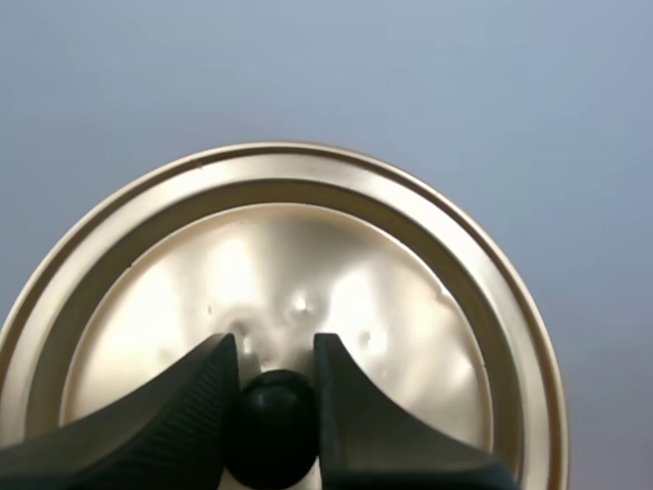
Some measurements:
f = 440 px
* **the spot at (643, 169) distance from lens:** 292 mm
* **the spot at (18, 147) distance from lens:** 240 mm
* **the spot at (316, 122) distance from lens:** 249 mm
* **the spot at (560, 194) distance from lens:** 294 mm
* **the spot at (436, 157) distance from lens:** 269 mm
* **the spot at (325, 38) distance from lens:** 230 mm
